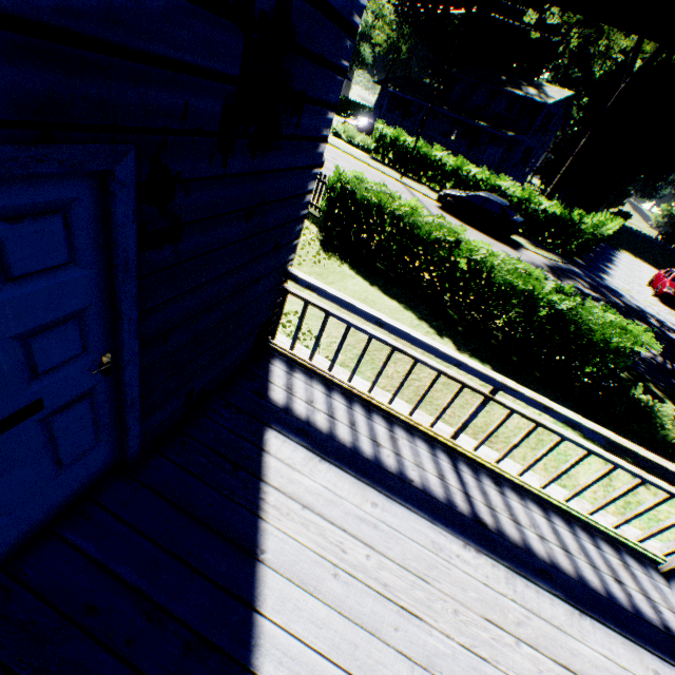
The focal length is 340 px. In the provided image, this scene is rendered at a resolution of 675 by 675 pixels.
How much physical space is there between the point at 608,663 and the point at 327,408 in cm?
300

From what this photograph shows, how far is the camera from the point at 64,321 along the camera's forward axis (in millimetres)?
1562

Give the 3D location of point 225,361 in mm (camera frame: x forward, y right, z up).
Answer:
(3223, -1073, -227)

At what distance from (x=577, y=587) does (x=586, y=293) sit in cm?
1608

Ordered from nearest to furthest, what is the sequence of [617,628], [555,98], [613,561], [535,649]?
[535,649], [617,628], [613,561], [555,98]

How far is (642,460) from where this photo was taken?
10.00 feet

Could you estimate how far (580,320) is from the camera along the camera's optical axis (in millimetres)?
6848

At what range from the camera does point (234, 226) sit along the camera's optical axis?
2.27 m

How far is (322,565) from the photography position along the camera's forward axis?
2.47 meters

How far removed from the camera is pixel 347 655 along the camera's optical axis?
2.13 metres

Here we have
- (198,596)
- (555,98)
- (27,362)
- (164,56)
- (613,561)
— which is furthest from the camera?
(555,98)

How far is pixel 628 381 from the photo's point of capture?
9055mm

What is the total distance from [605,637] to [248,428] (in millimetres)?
3438

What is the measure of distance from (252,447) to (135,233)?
6.84 feet

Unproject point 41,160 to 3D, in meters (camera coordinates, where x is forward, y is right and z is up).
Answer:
(1.08, -0.95, 0.57)

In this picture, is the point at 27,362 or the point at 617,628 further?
the point at 617,628

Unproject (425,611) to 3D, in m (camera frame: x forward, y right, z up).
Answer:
(2.47, 0.64, -2.00)

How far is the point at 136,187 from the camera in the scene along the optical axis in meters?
1.45

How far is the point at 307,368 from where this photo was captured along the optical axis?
4.01 m

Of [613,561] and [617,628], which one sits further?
[613,561]

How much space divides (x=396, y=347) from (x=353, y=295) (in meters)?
4.59

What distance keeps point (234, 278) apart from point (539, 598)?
11.9 ft

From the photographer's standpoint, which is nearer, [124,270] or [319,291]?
[124,270]
